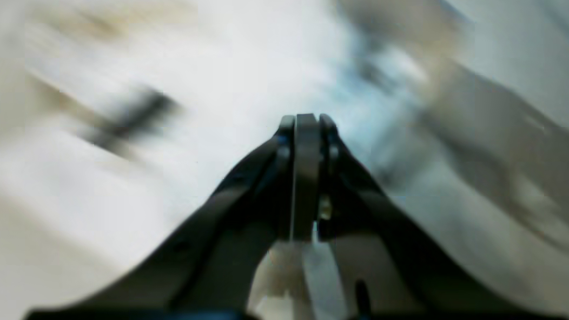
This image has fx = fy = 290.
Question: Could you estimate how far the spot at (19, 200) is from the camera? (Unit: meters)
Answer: about 0.183m

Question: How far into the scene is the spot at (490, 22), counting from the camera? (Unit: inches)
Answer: about 8.9in

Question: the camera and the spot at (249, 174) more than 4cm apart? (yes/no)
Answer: yes

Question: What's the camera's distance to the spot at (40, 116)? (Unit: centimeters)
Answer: about 19.5cm

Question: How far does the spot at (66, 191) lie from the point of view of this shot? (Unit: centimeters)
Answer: about 18.2cm

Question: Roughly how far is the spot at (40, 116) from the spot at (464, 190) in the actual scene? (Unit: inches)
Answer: about 10.9in

